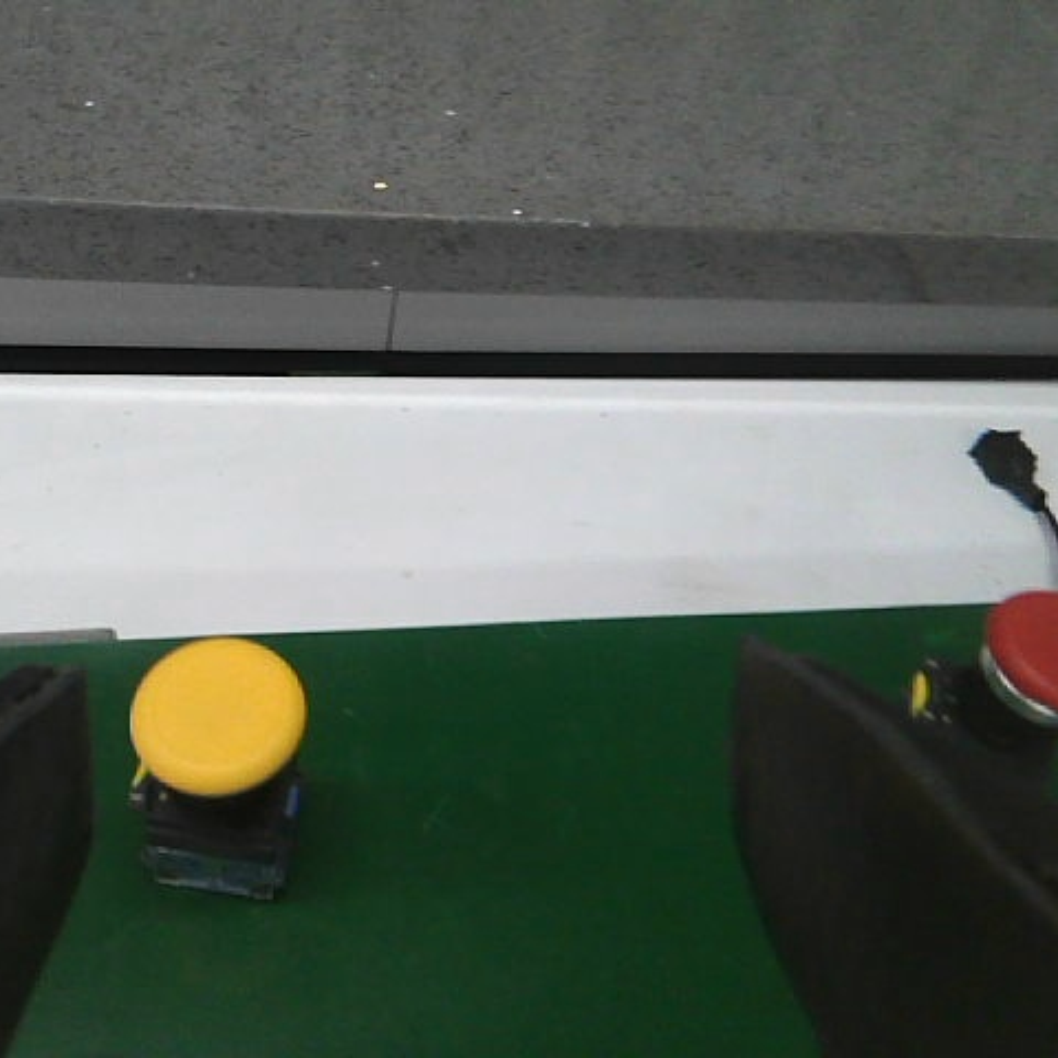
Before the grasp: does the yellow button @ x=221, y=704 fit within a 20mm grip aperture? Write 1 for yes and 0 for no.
0
